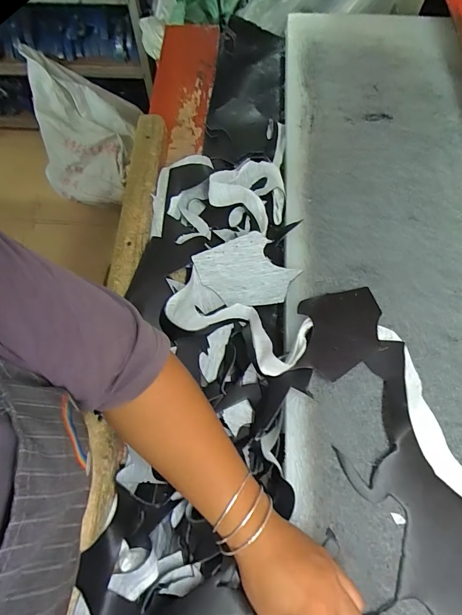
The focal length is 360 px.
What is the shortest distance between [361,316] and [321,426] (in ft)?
0.48

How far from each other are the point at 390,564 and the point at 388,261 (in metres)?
0.35

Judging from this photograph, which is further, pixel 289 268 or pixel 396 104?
pixel 396 104

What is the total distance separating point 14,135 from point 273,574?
193.2 cm

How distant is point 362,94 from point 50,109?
121.5 centimetres

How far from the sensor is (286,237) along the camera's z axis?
51.8 centimetres

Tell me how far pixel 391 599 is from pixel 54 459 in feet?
1.14

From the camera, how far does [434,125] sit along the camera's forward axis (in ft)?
1.94

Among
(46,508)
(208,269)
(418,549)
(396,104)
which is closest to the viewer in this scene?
(46,508)

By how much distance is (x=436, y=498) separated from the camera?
15.08 inches

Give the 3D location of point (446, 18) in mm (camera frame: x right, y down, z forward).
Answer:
(384, -515, 647)

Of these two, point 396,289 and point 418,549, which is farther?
point 396,289

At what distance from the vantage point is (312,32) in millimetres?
682

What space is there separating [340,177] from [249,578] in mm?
514

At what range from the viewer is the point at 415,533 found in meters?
0.37

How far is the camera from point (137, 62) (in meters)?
1.39

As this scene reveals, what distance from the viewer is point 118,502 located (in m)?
0.40

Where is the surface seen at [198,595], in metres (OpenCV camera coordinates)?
(-0.031, 0.279, 0.353)

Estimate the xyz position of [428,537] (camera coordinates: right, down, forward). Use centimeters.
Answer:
(20.1, 23.5, 37.1)

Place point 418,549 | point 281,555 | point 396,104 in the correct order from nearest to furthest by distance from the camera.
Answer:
point 281,555 → point 418,549 → point 396,104

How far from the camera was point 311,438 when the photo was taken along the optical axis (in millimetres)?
412

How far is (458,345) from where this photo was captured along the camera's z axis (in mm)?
453
